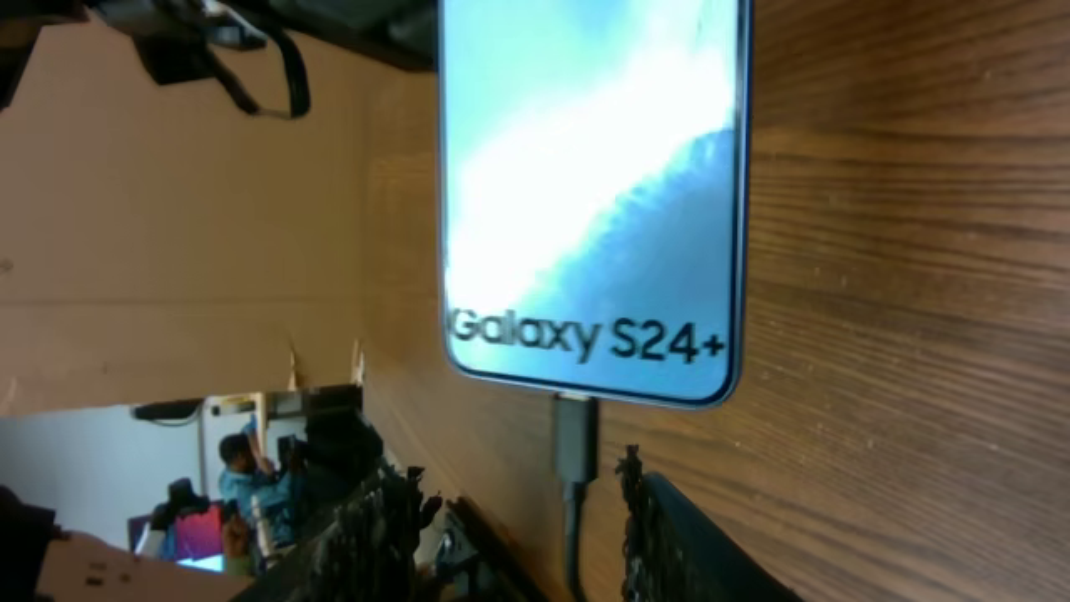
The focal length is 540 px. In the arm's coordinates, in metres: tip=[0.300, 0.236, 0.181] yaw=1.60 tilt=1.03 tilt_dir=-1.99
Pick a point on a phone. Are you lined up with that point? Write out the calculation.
Phone: pixel (596, 86)
Where the gripper would land if lowered vertically: (963, 381)
Offset right in the image ≈ -0.015 m
Offset up in the image ≈ 0.080 m
Image right, in the arm's axes = (cos(yaw), sin(yaw)) = (cos(1.60), sin(1.60)) = (-0.029, 1.000)
Image up, in the arm's axes = (-sin(yaw), cos(yaw)) = (-1.000, -0.029)
Move = offset right · image right + offset up · image up = -0.015 · (-0.029, 1.000) + 0.080 · (-1.000, -0.029) = (-0.080, -0.017) m
Target = tip + move = (0.300, 0.236) + (-0.080, -0.017) = (0.220, 0.219) m
Distance to move = √((-0.080)² + (-0.017)²) = 0.082 m
Lined up (within 0.02 m)? 0.082 ≥ 0.02, so no
